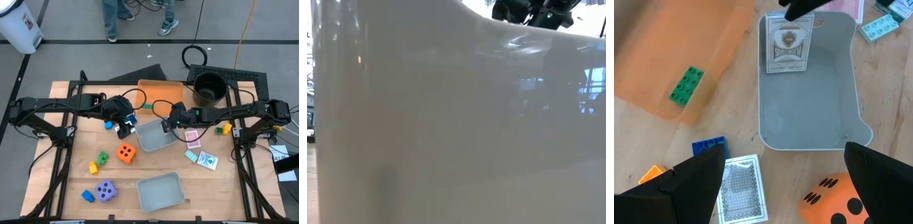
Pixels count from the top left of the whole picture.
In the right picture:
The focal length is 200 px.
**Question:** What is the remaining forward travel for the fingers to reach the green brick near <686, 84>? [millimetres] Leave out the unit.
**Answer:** 215

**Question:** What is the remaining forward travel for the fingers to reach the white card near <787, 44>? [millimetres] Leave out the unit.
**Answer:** 218

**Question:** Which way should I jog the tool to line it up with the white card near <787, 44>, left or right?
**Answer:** right

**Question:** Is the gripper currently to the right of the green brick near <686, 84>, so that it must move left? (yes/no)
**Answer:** Yes

